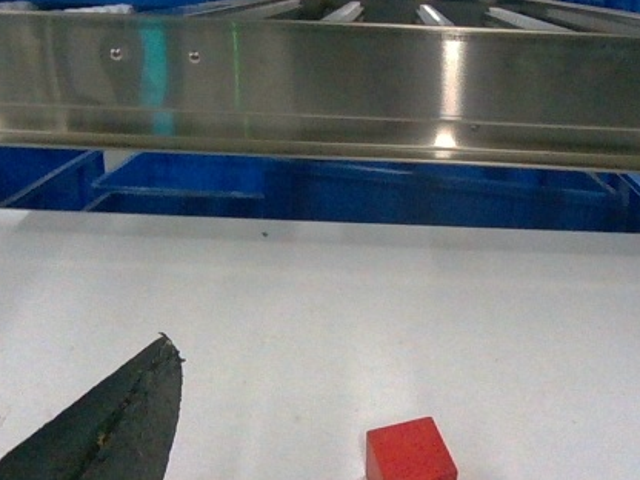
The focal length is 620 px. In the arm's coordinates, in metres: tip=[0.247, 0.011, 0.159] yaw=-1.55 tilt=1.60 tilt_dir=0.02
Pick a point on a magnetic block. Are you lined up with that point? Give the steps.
Magnetic block: pixel (413, 473)
Spot straight below the gripper: below the image
Error right in the image ≈ 0.008 m
Error up in the image ≈ 0.120 m
Image right, in the arm's axes = (cos(yaw), sin(yaw)) = (cos(-1.55), sin(-1.55)) = (0.021, -1.000)
Image up, in the arm's axes = (-sin(yaw), cos(yaw)) = (1.000, 0.021)
Move = error right · image right + error up · image up = 0.008 · (0.021, -1.000) + 0.120 · (1.000, 0.021) = (0.120, -0.005) m
Target = tip + move = (0.247, 0.011) + (0.120, -0.005) = (0.367, 0.006) m
Distance to move = √(0.120² + (-0.005)²) = 0.120 m
Lined up (within 0.02 m)? 0.120 ≥ 0.02, so no
